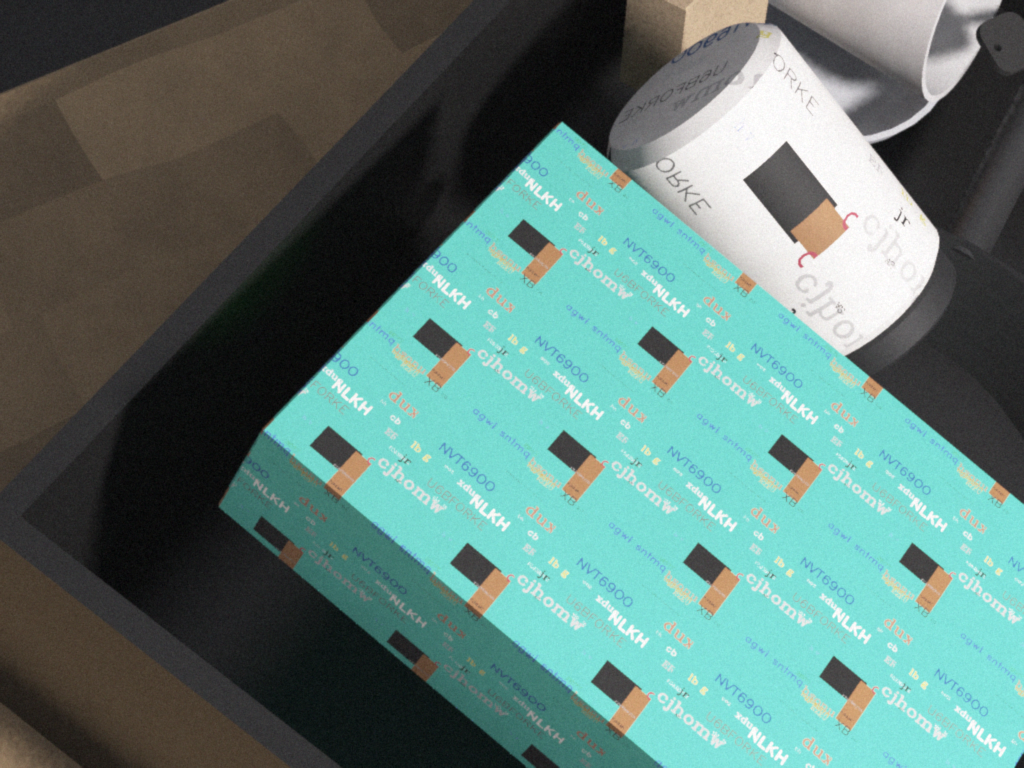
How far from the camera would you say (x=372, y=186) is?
39.46 inches

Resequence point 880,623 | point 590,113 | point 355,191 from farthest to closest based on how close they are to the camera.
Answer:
point 590,113, point 355,191, point 880,623

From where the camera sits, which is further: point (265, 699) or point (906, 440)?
point (265, 699)

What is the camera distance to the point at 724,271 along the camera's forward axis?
36.98 inches

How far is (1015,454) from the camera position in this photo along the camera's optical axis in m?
1.087

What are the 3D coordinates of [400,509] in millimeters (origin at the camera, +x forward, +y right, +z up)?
(841, -37, -42)

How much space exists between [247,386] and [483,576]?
234mm

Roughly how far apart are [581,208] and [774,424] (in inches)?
4.22

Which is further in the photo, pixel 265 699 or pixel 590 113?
pixel 590 113

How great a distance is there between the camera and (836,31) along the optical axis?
3.777 feet

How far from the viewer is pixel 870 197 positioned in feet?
3.288

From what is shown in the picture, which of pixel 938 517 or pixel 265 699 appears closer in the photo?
pixel 938 517

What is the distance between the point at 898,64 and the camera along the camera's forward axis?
44.68 inches

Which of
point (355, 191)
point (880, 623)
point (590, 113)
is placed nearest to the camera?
point (880, 623)

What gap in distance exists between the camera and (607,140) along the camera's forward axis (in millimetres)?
1180

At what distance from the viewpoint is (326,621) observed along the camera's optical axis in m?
1.049

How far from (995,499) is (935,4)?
0.274 metres

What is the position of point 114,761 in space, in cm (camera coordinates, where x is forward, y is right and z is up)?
(97.1, -15.4, -14.6)

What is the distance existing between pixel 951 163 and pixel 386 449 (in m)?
0.462

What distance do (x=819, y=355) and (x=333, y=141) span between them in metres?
0.311

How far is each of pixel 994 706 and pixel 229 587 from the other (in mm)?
331

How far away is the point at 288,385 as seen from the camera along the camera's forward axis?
3.587 ft

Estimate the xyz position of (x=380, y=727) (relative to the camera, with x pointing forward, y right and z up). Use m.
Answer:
(1.034, -0.054, -0.141)
